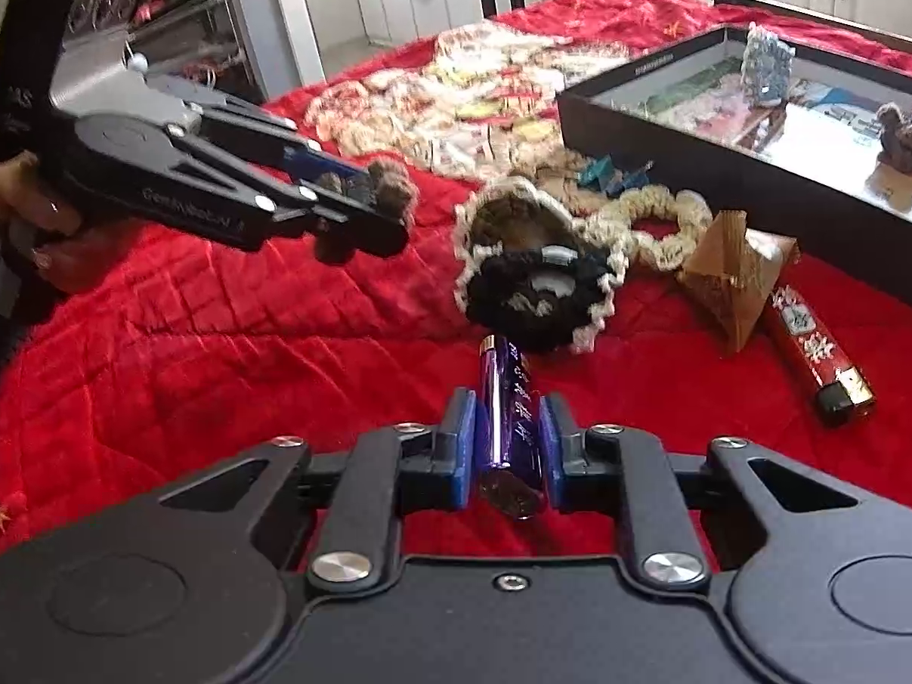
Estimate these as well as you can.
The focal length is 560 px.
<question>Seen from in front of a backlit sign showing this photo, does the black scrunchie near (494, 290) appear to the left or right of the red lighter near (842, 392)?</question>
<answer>left</answer>
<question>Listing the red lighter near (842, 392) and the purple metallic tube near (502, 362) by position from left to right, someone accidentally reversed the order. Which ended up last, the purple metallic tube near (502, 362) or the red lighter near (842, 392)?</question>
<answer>the purple metallic tube</answer>
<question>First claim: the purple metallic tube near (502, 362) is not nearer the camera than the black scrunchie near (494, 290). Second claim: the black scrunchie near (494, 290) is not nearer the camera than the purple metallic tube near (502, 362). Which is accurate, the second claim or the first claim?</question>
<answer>the second claim</answer>
